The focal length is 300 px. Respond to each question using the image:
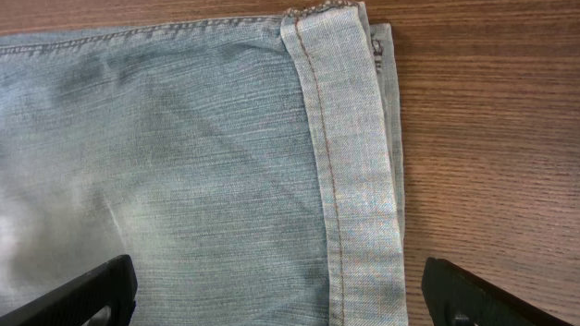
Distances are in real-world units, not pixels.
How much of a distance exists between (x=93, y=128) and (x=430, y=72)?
0.635 ft

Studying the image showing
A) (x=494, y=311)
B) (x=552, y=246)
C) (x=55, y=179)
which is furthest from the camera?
(x=55, y=179)

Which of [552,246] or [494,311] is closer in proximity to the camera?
[494,311]

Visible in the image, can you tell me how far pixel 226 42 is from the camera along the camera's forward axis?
16.3 cm

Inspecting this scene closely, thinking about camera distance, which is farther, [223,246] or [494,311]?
[223,246]

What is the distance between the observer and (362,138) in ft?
0.495

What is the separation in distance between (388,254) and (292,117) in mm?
85

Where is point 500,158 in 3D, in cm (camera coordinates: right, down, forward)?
(9.8, -0.2, 14.0)

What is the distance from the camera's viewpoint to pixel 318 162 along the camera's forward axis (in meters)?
0.156

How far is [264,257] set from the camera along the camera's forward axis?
163mm

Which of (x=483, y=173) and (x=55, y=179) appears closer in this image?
(x=483, y=173)

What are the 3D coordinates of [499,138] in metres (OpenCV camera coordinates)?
(0.098, -0.011, 0.140)

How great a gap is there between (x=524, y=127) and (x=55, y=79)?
263 mm

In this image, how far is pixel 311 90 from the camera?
6.05 inches

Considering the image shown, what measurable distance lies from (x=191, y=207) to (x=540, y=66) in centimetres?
18.7

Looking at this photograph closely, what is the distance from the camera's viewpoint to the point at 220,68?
16.4 cm

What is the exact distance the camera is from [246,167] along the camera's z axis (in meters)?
0.164

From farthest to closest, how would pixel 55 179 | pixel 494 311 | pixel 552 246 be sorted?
pixel 55 179, pixel 552 246, pixel 494 311

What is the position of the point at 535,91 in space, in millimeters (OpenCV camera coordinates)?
(112, -32, 137)

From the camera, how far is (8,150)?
195mm

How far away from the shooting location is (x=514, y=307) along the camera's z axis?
0.207 feet

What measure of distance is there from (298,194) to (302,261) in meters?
0.036
